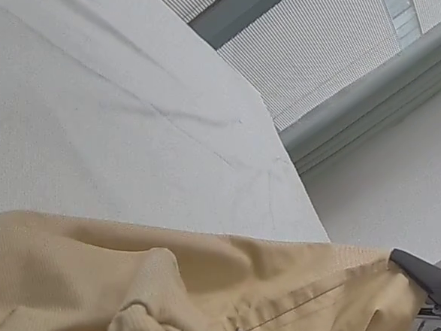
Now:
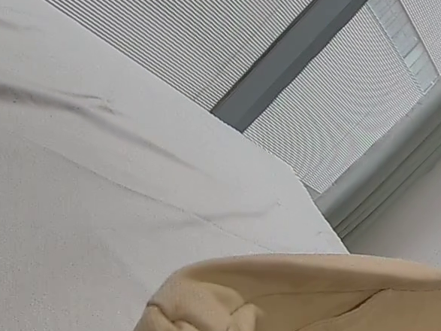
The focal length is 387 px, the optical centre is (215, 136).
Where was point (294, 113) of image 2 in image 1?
[271, 40]
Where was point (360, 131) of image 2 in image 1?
[334, 72]
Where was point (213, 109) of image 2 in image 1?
[190, 21]
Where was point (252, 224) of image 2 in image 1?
[209, 132]
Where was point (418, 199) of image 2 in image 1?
[379, 151]
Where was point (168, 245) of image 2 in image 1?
[115, 126]
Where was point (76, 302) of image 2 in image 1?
[5, 154]
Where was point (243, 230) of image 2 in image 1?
[198, 135]
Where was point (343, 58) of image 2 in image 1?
out of view
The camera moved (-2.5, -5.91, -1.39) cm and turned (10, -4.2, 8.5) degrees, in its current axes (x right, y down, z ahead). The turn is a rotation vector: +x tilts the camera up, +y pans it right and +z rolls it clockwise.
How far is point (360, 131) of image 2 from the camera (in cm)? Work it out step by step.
Match in image 1: (334, 72)
Lens distortion: too large to triangulate
Depth ≈ 178.1 cm
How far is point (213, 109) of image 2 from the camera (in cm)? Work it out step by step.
Match in image 1: (190, 21)
Lens distortion: small
Corrected for the turn = (190, 21) rotated by (-10, 4.2, -8.5) degrees = (208, 94)
Shift in y = 94 - 109 = -15 px
Pixels from centre = 94 - 136 = -42 px
Depth = (focal length * move down - pixels from centre * move ahead) / shift = (387 * (-5.91) - (-42) * (-1.39)) / (-15) = (-2287.17 - 58.38) / (-15) = -2345.55 / (-15) = 156.4 cm
